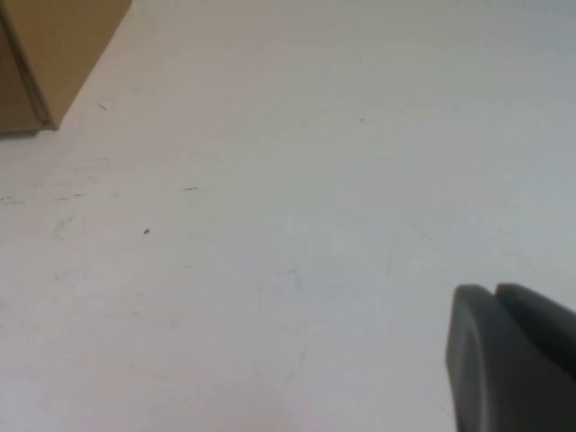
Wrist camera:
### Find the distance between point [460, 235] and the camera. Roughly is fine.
31 centimeters

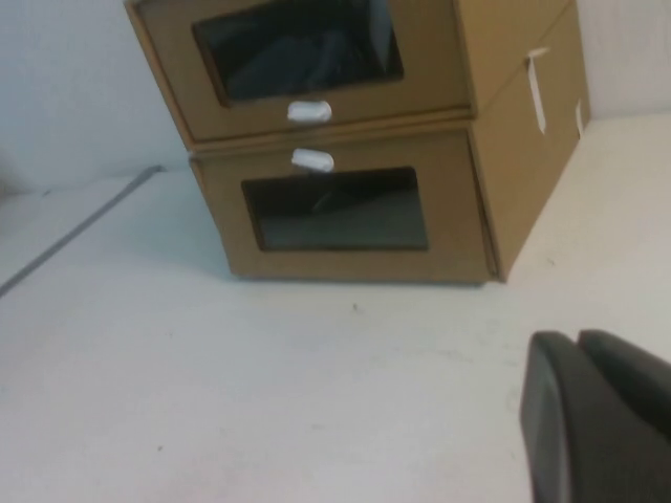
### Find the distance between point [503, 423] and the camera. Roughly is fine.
37 centimeters

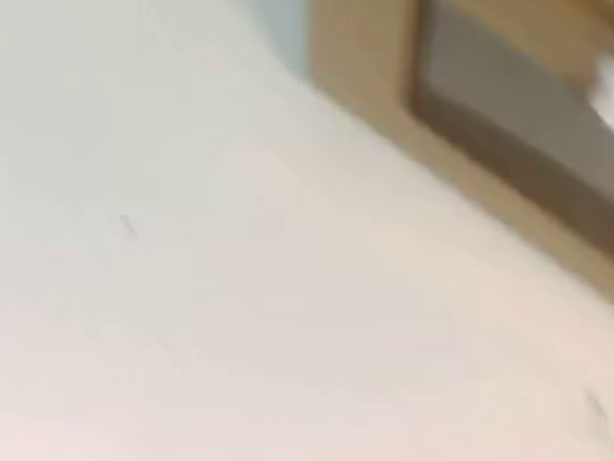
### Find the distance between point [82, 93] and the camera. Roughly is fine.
56 centimeters

